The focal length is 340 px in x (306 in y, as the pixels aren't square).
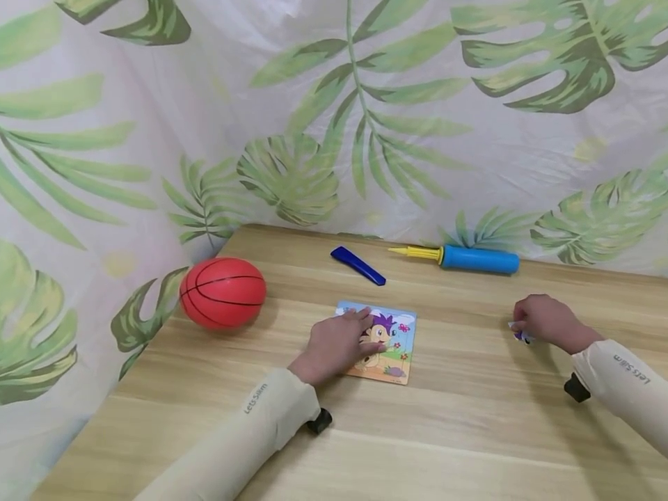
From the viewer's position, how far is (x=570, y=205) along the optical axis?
0.579m

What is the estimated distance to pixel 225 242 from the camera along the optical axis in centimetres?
80.8

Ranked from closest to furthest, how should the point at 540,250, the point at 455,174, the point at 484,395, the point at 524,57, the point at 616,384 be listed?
the point at 616,384 → the point at 524,57 → the point at 484,395 → the point at 455,174 → the point at 540,250

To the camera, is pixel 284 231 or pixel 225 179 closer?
pixel 225 179

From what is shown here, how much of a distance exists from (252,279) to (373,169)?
30.1 centimetres

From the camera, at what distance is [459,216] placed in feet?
2.173

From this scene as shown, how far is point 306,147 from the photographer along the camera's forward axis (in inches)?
23.18

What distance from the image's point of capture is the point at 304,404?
433 mm

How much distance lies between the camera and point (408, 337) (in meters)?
0.579

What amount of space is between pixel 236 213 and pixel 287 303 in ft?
0.954

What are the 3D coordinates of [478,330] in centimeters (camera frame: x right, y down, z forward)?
(26.2, 16.2, 58.2)

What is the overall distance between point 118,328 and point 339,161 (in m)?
0.451

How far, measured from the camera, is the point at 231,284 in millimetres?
559

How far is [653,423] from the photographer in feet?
1.082

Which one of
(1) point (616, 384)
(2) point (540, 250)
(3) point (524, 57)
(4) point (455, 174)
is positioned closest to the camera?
(1) point (616, 384)

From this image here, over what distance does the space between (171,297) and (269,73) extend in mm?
443

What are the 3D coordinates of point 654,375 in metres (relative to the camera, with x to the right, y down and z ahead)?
(0.378, 0.166, 0.345)

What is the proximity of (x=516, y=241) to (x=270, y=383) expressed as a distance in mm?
570

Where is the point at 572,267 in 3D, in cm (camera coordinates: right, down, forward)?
(53.5, 4.4, 68.7)

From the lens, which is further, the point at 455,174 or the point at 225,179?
the point at 225,179

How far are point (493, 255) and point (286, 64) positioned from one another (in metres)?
0.527

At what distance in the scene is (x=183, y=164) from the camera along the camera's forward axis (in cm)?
67.8

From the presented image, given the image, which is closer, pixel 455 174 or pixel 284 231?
pixel 455 174
